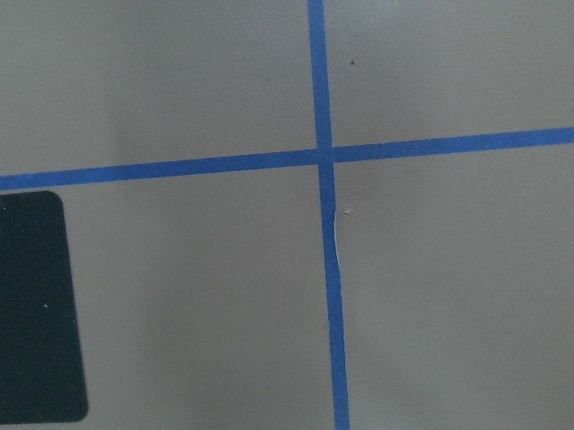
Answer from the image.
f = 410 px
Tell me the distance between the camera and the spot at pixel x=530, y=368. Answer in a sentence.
From where the picture was taken, the spot at pixel x=530, y=368 is about 27.6 centimeters away.
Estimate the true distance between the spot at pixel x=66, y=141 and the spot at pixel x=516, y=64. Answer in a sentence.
The spot at pixel x=66, y=141 and the spot at pixel x=516, y=64 sit about 29.7 centimeters from each other.
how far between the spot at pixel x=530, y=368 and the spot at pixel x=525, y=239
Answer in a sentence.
Taking depth into account, the spot at pixel x=530, y=368 and the spot at pixel x=525, y=239 are 8.8 centimeters apart.
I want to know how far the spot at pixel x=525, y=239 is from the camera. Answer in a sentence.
The estimated depth of the spot at pixel x=525, y=239 from the camera is 26.8 centimeters.
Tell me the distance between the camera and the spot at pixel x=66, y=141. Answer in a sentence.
Measured from the camera, the spot at pixel x=66, y=141 is 28.0 centimeters away.
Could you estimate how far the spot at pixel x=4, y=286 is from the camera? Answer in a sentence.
Along the camera's viewing axis, the spot at pixel x=4, y=286 is 29.1 centimeters out.
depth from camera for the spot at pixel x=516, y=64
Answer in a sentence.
Relative to the camera, the spot at pixel x=516, y=64 sits at a depth of 25.9 centimeters.
